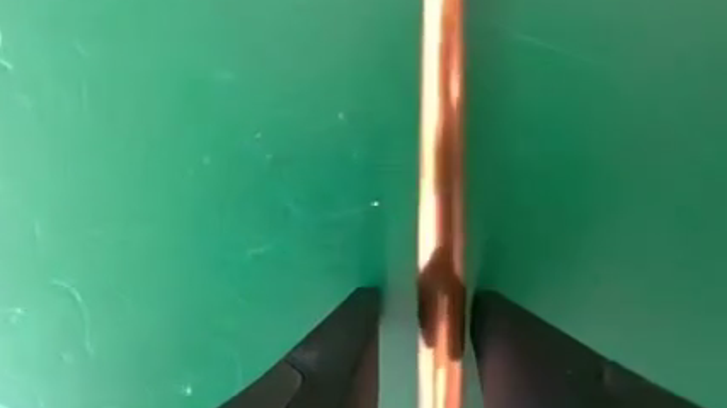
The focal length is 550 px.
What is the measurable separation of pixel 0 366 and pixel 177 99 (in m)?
0.069

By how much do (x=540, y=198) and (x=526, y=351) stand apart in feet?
0.107

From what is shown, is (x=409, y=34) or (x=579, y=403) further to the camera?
(x=409, y=34)

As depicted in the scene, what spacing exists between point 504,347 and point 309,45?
0.059m

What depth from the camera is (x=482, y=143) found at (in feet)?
0.321

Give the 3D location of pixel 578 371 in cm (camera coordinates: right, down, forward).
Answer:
(2.8, 2.2, 7.0)

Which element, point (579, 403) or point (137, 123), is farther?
point (137, 123)

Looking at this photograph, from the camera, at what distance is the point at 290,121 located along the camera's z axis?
0.319 ft

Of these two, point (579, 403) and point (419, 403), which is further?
point (419, 403)

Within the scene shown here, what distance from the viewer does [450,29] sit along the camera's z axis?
3.60 inches

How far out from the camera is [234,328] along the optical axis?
0.110 meters

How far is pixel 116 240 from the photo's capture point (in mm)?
105

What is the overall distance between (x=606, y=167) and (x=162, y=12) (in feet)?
0.267

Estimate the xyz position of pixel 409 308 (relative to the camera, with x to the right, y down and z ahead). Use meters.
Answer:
(0.009, 0.020, 0.103)

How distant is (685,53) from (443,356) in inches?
2.65

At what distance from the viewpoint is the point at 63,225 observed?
10.4cm

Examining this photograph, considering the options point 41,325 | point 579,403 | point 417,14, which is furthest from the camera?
point 41,325

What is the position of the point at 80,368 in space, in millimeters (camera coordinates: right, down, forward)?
(-58, 34, 114)

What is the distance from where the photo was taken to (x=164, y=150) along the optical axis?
10.0 centimetres

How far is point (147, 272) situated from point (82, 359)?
2.5 centimetres

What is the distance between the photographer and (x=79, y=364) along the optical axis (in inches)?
4.47

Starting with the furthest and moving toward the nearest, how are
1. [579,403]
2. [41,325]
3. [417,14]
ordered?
1. [41,325]
2. [417,14]
3. [579,403]

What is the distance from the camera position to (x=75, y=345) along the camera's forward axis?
11.2cm
